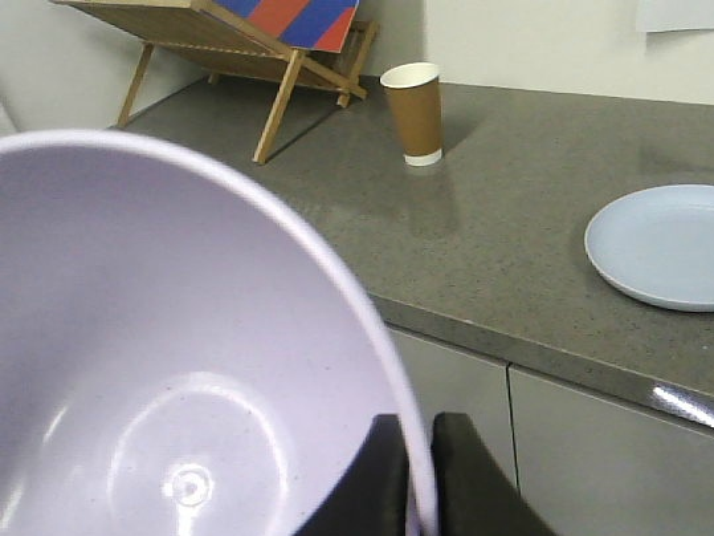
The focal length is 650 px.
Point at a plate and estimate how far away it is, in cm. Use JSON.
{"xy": [690, 248], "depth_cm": 75.1}
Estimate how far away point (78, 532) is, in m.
0.161
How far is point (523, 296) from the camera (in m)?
0.743
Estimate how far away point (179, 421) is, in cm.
16.9
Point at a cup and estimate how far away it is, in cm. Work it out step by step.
Position in the image: (411, 85)
Endpoints: (408, 64), (416, 165)
Size in pixels = √((416 - 408)² + (165 - 64)²) = 101 px
Physical size ≈ 15.2 cm
Depth = focal length · physical size / size in pixels = 650 · 15.2 / 101 = 97.8 cm
